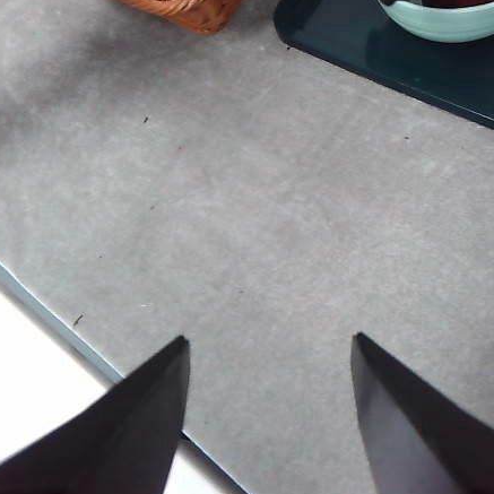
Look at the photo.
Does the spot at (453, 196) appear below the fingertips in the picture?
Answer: no
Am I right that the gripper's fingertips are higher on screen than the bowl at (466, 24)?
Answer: no
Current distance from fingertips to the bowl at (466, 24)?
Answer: approx. 247 millimeters
